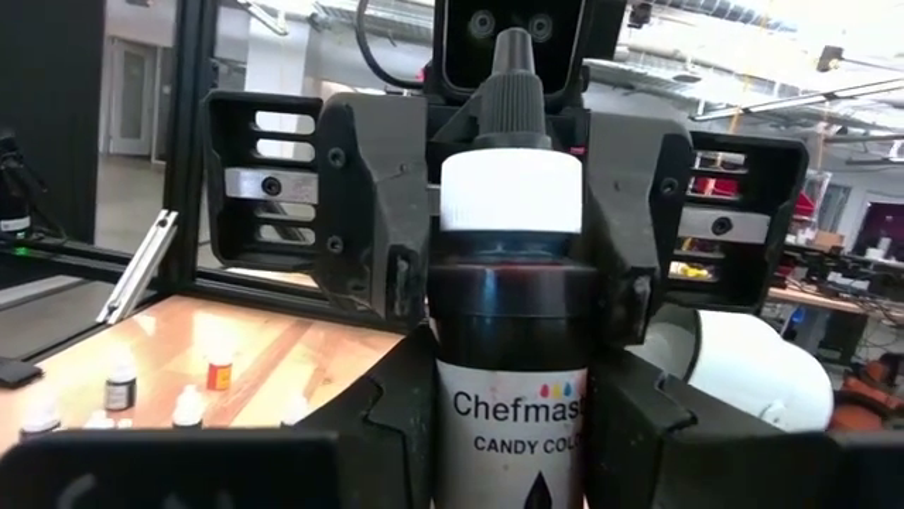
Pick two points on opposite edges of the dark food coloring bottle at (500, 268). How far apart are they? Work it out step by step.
Physical size ≈ 2.9 cm
Opposite edges: (431, 268), (593, 268)
Apparent size = 593 - 431 = 162 px
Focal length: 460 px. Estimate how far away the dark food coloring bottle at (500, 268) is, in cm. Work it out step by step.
Distance from the camera = focal length · physical size / apparent size = 460 · 2.9 / 162 = 8.2 cm
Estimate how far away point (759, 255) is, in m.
0.139
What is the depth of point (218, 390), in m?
0.404
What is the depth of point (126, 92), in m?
3.772
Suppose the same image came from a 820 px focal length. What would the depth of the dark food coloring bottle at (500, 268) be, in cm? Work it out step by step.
Distance from the camera = focal length · physical size / apparent size = 820 · 2.9 / 162 = 14.7 cm
